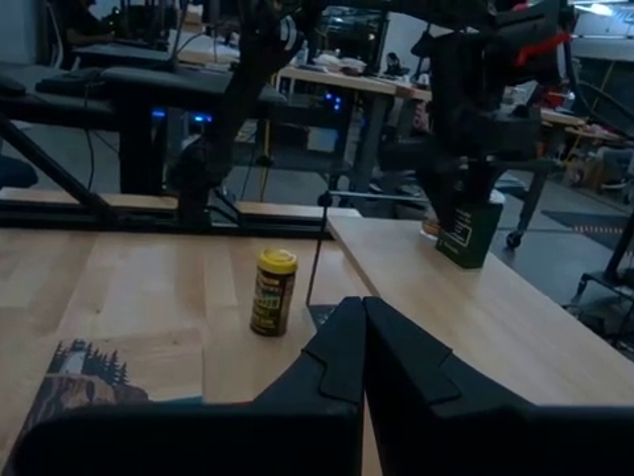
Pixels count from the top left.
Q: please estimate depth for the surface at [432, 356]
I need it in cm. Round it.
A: 7 centimeters
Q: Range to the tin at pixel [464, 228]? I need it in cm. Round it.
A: 48 centimeters
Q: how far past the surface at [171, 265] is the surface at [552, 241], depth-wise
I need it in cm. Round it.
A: 277 centimeters
